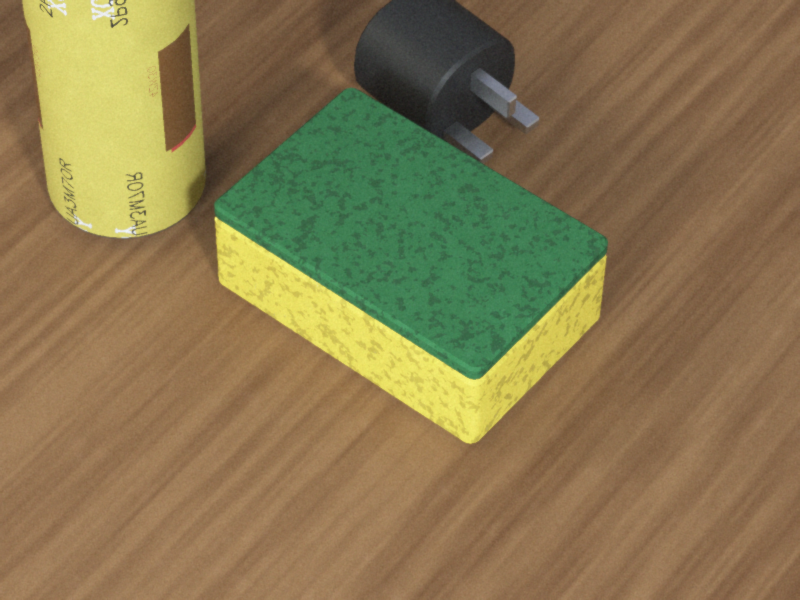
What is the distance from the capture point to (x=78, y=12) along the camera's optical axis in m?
0.778

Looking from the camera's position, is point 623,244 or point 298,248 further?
point 623,244

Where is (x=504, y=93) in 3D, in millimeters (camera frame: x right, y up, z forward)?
(35, 69, 865)

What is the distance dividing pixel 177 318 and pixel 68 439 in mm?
58

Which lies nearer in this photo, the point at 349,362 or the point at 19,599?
the point at 19,599

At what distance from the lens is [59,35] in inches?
31.08

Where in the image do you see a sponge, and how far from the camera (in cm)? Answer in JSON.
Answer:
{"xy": [410, 262], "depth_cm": 80.6}

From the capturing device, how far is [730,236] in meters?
0.867

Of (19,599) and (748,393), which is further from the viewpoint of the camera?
(748,393)

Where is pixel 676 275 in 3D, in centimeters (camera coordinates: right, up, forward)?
(9.1, 0.8, 85.6)

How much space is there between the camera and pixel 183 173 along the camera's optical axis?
2.781ft

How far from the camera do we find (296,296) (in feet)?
2.694

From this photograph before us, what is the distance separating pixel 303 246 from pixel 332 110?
5.9 cm

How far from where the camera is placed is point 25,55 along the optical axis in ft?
3.008

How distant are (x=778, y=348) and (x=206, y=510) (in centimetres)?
19.3

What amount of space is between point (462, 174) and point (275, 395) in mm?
92

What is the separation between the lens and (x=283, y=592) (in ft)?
2.542

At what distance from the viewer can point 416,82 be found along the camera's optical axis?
868 mm
